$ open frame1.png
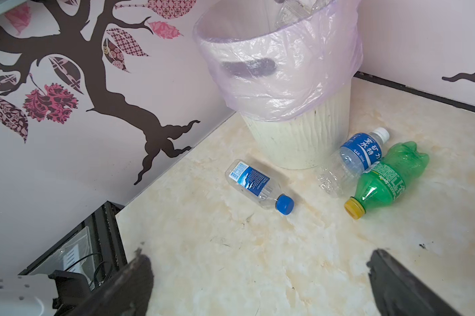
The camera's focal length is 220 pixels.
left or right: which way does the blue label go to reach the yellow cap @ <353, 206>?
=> right
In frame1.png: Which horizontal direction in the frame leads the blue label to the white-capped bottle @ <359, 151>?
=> right
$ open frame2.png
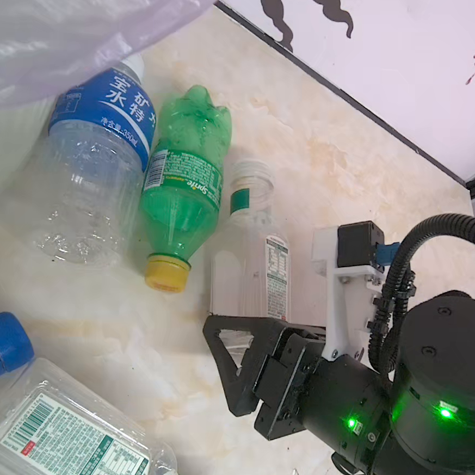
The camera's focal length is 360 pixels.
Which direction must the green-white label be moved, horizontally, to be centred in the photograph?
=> right
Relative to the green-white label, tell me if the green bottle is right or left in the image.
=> right
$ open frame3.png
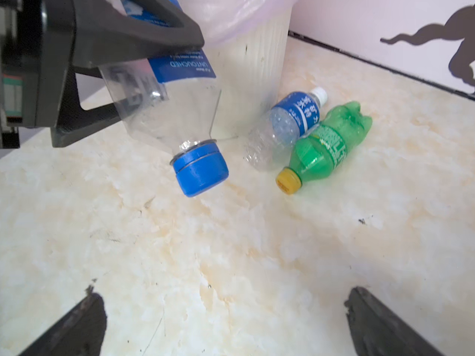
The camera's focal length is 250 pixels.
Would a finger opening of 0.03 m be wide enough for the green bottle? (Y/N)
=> N
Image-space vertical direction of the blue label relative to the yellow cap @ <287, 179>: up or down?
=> up
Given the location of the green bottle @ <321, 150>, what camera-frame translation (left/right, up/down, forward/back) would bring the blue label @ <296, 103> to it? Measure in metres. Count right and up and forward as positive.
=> (+0.020, -0.064, -0.041)
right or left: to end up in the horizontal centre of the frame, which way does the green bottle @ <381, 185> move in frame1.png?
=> left
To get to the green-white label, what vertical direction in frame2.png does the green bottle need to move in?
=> down
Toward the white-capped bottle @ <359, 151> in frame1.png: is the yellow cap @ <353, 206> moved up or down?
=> up
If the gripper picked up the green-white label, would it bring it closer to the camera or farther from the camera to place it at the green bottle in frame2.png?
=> farther
